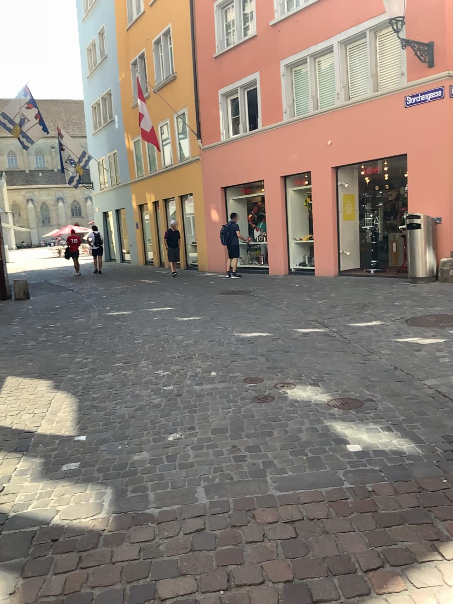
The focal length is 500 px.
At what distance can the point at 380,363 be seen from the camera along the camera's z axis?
177 inches

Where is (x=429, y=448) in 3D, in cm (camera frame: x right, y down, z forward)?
(114, 84, 285)

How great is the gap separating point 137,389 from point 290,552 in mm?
2512

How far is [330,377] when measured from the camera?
4.17m

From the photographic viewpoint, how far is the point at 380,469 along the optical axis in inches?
103

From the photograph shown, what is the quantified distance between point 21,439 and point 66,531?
1.32m

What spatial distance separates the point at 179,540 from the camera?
2115mm

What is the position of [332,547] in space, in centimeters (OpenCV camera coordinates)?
(42, 98, 199)

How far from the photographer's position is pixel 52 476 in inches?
111

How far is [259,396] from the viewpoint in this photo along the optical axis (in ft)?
12.6

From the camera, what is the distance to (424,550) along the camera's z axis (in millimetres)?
1951

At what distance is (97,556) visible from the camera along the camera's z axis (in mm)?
2064

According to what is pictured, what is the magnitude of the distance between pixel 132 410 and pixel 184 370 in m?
1.07

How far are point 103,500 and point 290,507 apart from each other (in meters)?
0.92

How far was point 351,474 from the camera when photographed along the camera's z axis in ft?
8.46

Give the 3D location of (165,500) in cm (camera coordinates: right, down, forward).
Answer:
(-30, 97, 244)

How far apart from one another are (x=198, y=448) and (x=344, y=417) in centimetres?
100
